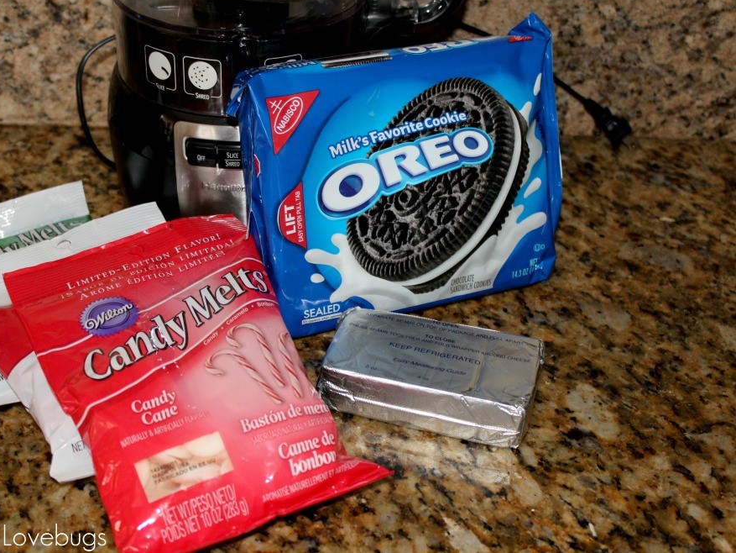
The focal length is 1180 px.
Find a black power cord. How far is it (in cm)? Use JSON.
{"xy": [591, 106], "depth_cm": 92.2}
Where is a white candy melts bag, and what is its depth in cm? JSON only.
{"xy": [14, 336], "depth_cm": 70.6}
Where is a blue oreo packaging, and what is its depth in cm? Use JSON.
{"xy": [403, 173], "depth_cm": 73.8}
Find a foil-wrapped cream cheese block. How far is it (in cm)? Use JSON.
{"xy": [431, 376], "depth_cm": 68.5}
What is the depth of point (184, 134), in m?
0.75
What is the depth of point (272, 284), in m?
0.75
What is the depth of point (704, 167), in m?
0.93
